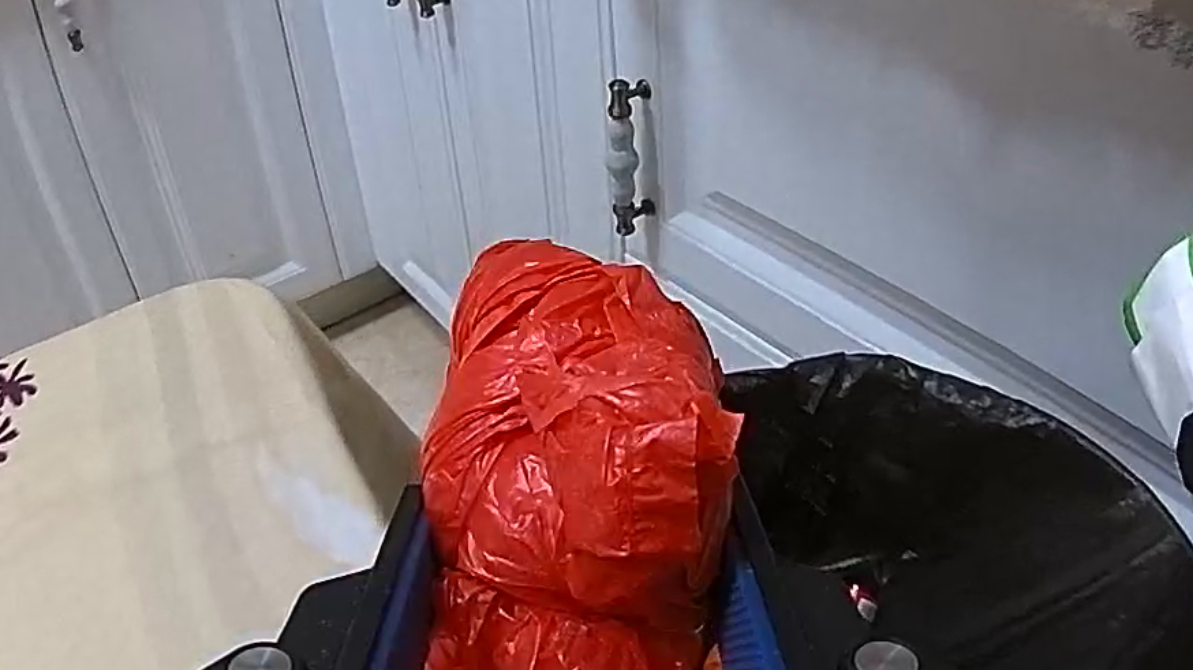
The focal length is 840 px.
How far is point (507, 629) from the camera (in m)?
0.096
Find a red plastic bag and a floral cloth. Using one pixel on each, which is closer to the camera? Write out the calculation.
Red plastic bag: at (576, 452), depth ~ 9.5 cm
Floral cloth: at (130, 489), depth ~ 21.5 cm
Depths: 9.5 < 21.5
Closer to the camera: red plastic bag
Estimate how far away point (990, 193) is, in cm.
36.9
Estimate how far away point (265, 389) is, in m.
0.246
